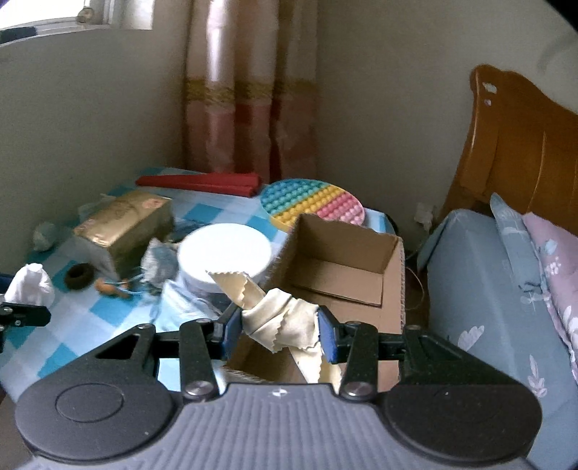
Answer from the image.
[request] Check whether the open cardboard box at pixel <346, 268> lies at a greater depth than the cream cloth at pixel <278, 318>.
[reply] Yes
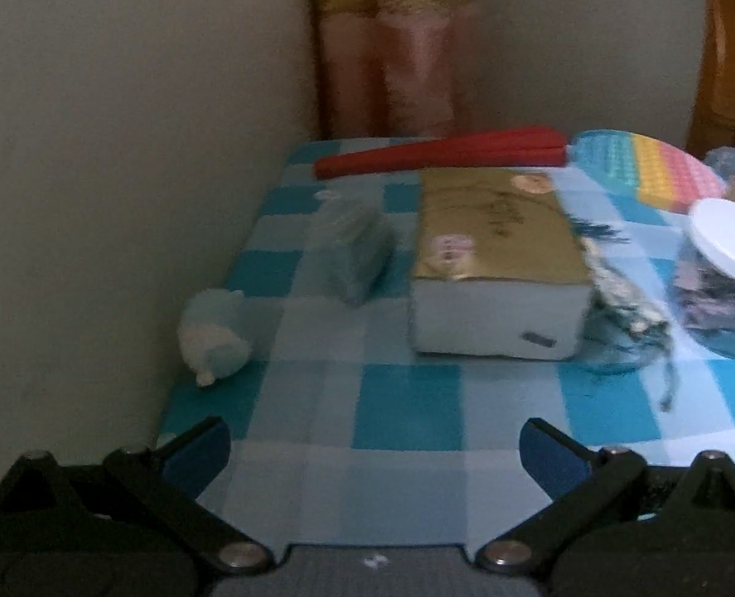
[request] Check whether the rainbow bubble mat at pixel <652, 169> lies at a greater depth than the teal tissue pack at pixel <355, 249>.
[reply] Yes
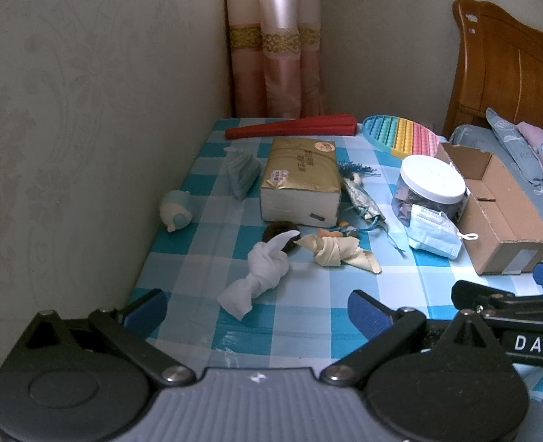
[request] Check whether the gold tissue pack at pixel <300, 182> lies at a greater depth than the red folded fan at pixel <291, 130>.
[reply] No
